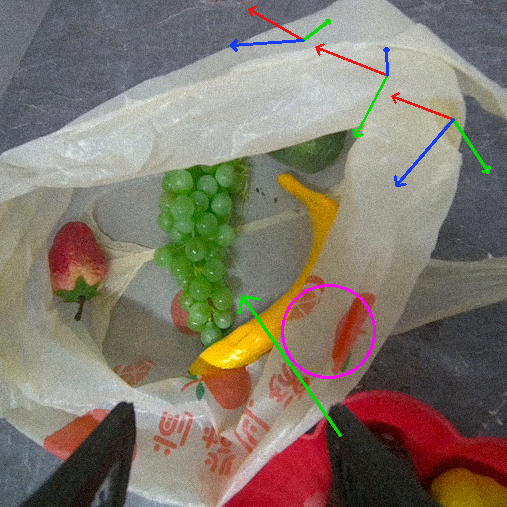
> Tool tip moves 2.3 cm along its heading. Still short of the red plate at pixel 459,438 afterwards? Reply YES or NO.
YES
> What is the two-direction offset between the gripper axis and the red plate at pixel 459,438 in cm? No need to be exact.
14 to the right / 8 down
